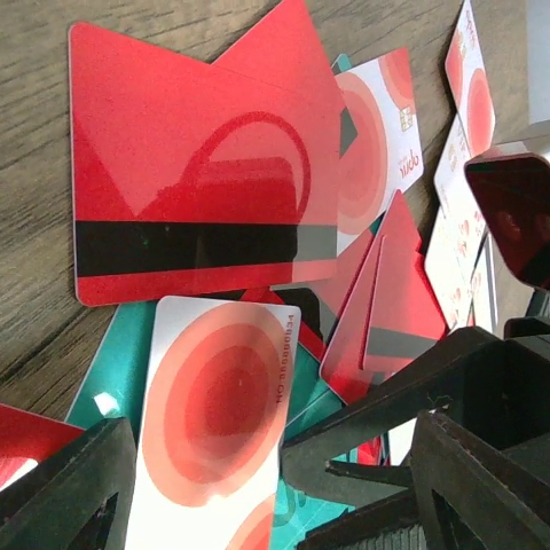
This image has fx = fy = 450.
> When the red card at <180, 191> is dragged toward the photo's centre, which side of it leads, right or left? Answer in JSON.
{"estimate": "right"}
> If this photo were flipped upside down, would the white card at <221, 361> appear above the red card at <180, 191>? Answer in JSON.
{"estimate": "yes"}
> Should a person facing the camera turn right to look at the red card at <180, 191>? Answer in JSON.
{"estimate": "yes"}
